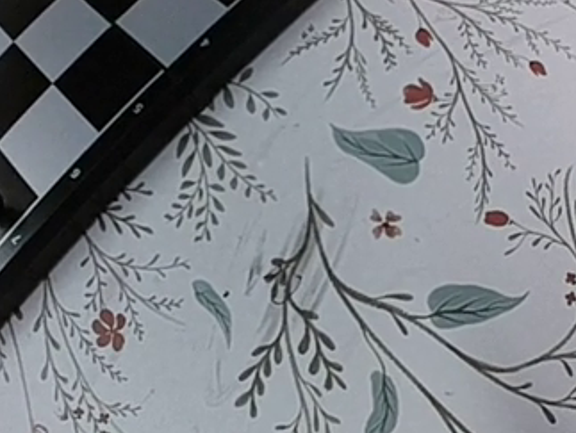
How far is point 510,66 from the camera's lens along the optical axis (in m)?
0.21

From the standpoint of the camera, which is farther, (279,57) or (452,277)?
(279,57)

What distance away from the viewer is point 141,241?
0.21 meters

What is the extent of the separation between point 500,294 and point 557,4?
4.66 inches

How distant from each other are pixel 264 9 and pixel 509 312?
0.14 meters

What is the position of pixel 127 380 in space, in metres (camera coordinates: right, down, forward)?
(-0.056, 0.056, 0.200)

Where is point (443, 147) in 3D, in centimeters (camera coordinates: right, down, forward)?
(5.4, -2.4, 20.5)

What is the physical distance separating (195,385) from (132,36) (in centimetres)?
12.7

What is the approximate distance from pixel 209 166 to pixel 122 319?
0.06 m

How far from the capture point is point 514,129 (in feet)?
0.67

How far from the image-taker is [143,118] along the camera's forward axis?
0.21 metres

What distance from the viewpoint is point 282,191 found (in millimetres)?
209

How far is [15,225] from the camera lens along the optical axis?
203mm

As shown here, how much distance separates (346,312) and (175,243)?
64 millimetres

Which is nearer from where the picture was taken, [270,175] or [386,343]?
[386,343]

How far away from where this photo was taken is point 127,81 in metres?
0.21

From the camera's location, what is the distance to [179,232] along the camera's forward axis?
0.692 feet

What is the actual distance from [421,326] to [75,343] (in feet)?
0.40

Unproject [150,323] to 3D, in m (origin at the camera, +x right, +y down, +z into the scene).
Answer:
(-0.047, 0.037, 0.204)

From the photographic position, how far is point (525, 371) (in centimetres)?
18.2
